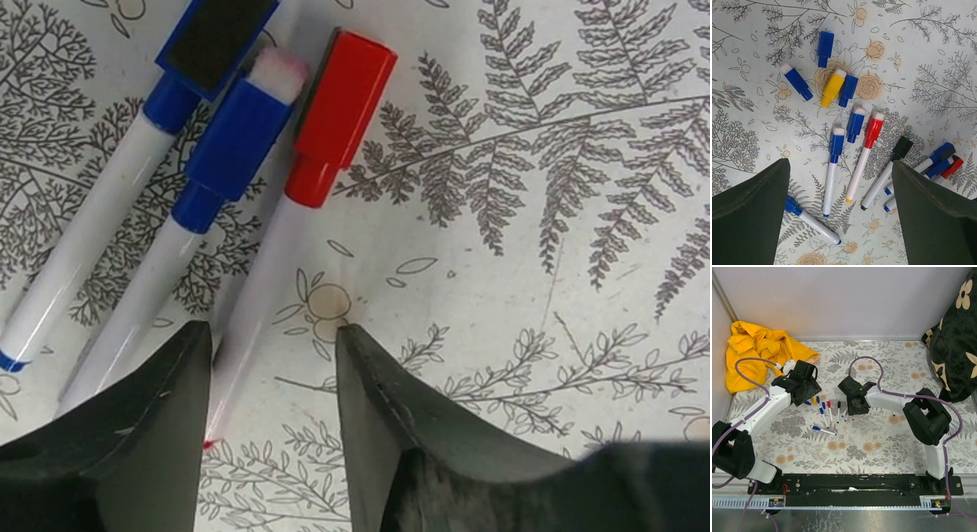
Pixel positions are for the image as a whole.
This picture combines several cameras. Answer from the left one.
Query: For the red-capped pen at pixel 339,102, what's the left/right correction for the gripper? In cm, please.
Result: Right: 1.3 centimetres.
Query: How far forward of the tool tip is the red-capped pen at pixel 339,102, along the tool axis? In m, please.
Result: Approximately 0.018 metres.
